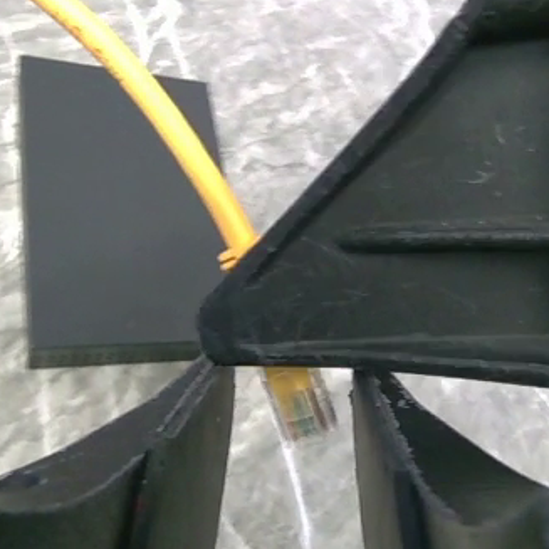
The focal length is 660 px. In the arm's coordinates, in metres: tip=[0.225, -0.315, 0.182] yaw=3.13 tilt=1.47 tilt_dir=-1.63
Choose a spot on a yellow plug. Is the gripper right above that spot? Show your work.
Yellow plug: at (299, 397)
Spot straight below the gripper: (292, 362)
Offset right in the image ≈ -0.002 m
Offset up in the image ≈ -0.013 m
Image right, in the arm's axes = (cos(yaw), sin(yaw)) = (cos(3.13), sin(3.13)) = (-1.000, 0.012)
Image up, in the arm's axes = (-sin(yaw), cos(yaw)) = (-0.012, -1.000)
Move = offset right × image right + offset up × image up = -0.002 × (-1.000, 0.012) + (-0.013) × (-0.012, -1.000) = (0.002, 0.013) m
Target = tip + move = (0.225, -0.315) + (0.002, 0.013) = (0.227, -0.302) m
Length of the move = √(0.002² + 0.013²) = 0.013 m
Lined up (within 0.02 m)? 0.013 < 0.02, so yes
